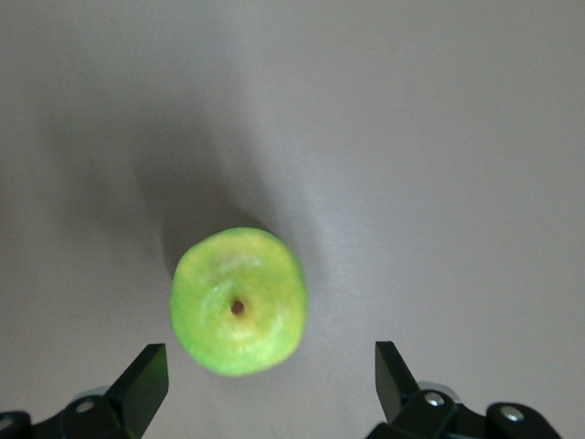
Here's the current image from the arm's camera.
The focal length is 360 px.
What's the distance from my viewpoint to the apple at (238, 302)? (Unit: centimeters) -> 16.7 centimeters
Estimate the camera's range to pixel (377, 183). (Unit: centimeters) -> 24.5 centimeters
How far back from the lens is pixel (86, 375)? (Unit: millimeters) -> 231 millimeters
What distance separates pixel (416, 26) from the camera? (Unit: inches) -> 9.5 inches
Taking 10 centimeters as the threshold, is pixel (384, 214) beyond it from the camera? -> yep
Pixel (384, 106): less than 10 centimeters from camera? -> nope
